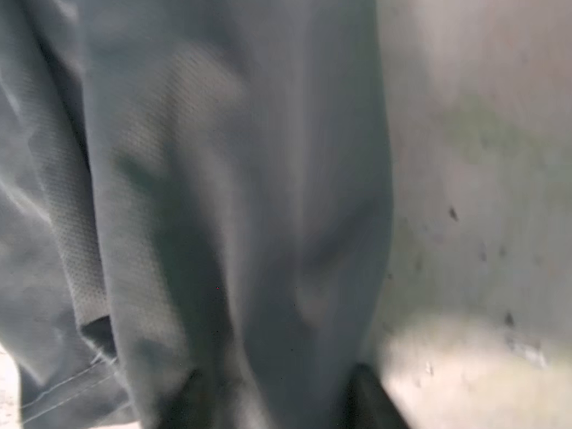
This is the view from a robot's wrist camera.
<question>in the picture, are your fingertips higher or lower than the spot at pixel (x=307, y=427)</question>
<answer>higher</answer>
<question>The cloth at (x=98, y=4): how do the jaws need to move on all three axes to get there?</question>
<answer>5.1cm to the left; 8.0cm up; 5.8cm forward</answer>
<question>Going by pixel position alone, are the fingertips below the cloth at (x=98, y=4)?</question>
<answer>yes</answer>
